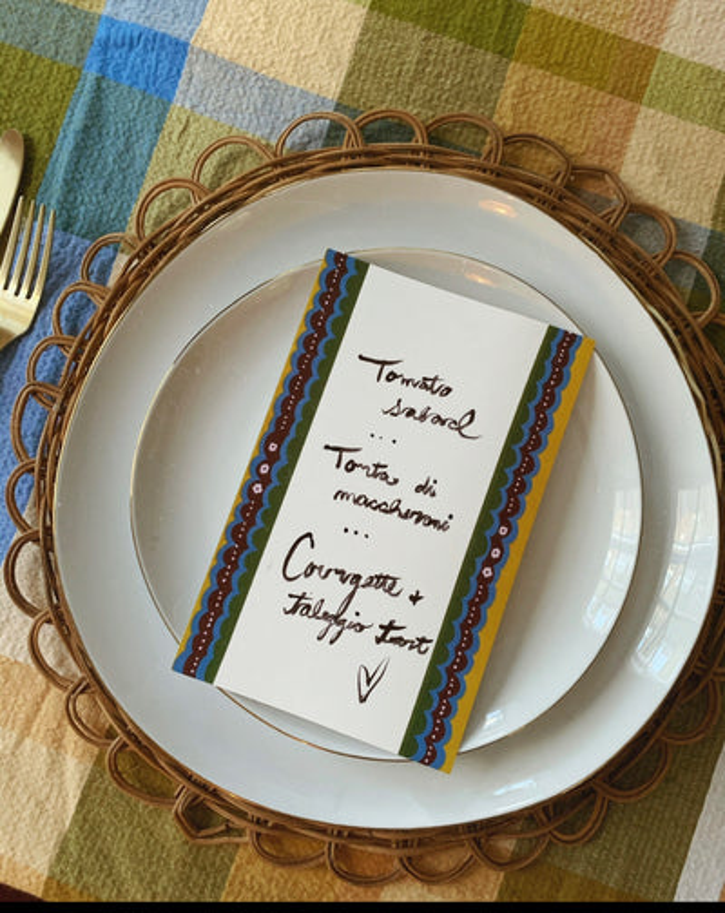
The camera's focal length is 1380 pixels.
In this picture, how far from the camera is point (55, 538) in inches? Roughly is fine.
Answer: 22 inches
camera to the menu card at (385, 511) distance pls
[inches] Roughly is fine.
Answer: 22 inches
Could you estimate how far the fork tine at (22, 252) is from the camera in inches? Roughly is fine.
Answer: 23 inches
Estimate the distance that separates the menu card at (385, 511) and the fork tine at (22, 252). [inches] Roughly is fine.
Answer: 8 inches
Depth of the white dinner plate at (212, 712) from the viewer in inches? Roughly is fine.
Answer: 23 inches
Guess how far point (363, 270) is from the lens. [inches] Roughly is fine.
Answer: 22 inches
Any idea how far the white dinner plate at (212, 712) is from point (363, 270) in inches? Roughly is fine.
Answer: 8 inches
Distance of point (87, 533) from the lens in inches? Roughly is fine.
Answer: 23 inches
